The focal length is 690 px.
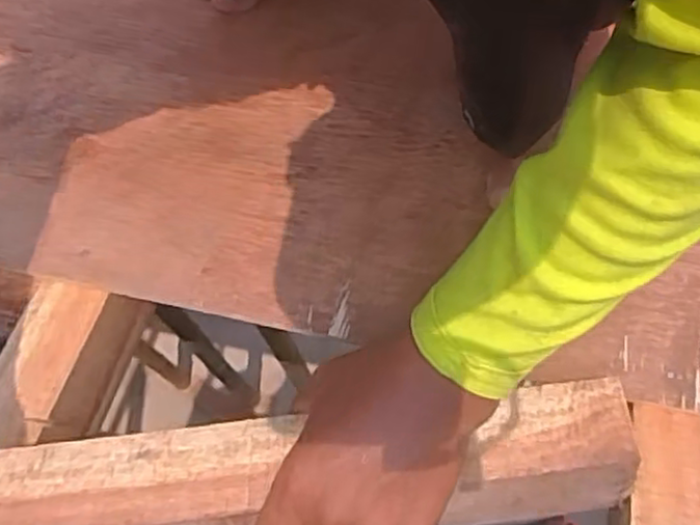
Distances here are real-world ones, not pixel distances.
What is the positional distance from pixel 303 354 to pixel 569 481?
224.6 cm

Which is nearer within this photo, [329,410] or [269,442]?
[329,410]

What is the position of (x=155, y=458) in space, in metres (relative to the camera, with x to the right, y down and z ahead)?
(-0.099, 0.100, 0.414)

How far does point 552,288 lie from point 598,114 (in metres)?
0.081

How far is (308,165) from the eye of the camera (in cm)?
51.7

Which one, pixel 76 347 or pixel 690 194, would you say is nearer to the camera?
pixel 690 194

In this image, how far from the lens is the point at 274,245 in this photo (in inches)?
19.47

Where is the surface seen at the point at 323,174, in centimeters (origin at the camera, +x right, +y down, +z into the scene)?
(-1.7, -6.6, 51.3)

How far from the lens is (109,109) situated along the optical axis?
21.93 inches

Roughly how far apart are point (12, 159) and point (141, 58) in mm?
120

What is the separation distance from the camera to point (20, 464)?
1.381 feet

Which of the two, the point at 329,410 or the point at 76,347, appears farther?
the point at 76,347

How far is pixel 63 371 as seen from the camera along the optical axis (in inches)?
18.92

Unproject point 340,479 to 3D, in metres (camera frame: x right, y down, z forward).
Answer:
(-0.001, 0.101, 0.359)

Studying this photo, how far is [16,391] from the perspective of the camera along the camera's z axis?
1.571ft

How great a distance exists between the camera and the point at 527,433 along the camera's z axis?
1.298 feet

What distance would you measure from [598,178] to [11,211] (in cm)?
41.3

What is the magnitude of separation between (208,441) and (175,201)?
7.00 inches

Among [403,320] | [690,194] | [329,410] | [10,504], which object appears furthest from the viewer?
[403,320]

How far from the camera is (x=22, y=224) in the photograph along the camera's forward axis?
0.516 m

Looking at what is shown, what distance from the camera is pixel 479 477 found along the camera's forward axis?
0.385 m

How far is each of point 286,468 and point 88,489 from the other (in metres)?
0.109

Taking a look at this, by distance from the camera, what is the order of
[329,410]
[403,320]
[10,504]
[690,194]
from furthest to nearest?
[403,320] → [10,504] → [329,410] → [690,194]
